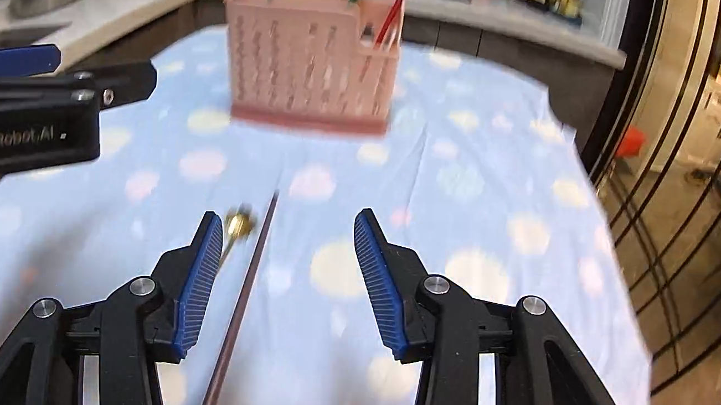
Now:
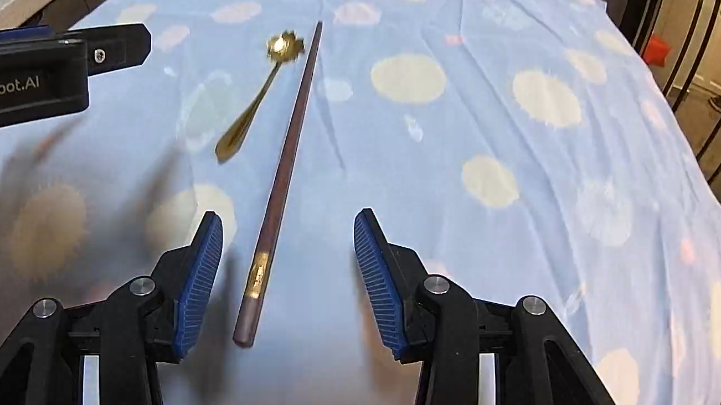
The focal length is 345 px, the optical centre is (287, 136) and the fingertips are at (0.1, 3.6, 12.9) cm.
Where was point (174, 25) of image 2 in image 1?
[144, 169]
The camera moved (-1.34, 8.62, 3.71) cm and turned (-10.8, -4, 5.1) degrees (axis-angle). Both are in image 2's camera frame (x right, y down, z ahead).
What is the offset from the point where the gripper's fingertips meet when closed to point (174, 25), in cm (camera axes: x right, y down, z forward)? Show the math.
In image 1: (144, 169)
Lens distortion: too large to triangulate
Depth by eye ≈ 30.4 cm
Right of the camera ≈ -10.8 cm
Down from the camera ≈ -10.6 cm
Offset = (right, down, depth) - fingertips = (-10.8, -10.6, 30.4) - (0.1, 3.6, 12.9) = (-10.9, -14.2, 17.5) cm
Between the fingers? no
